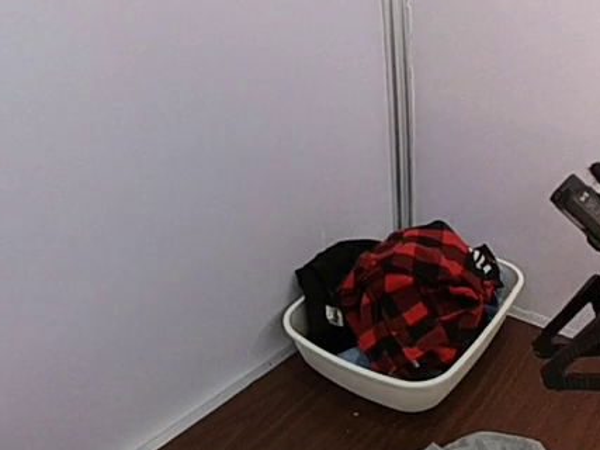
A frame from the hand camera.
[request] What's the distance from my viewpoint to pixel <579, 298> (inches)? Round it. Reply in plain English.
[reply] In this image, the depth of pixel <579, 298> is roughly 13 inches.
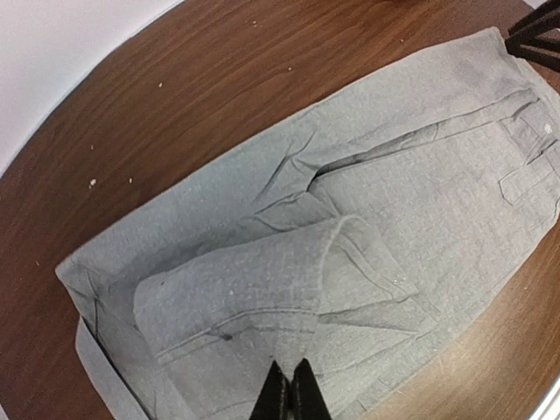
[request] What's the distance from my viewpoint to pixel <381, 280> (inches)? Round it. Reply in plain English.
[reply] In this image, the depth of pixel <381, 280> is roughly 9 inches.
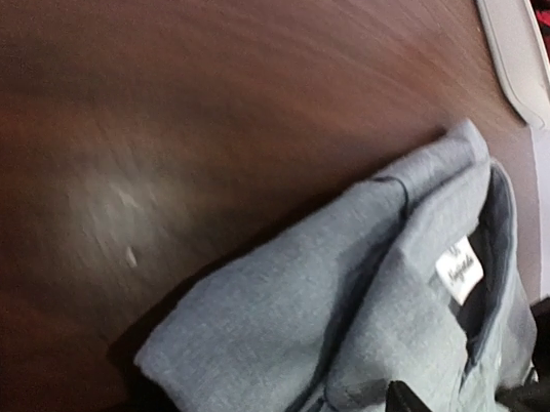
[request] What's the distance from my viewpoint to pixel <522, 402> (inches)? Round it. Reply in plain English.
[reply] In this image, the depth of pixel <522, 402> is roughly 7 inches.
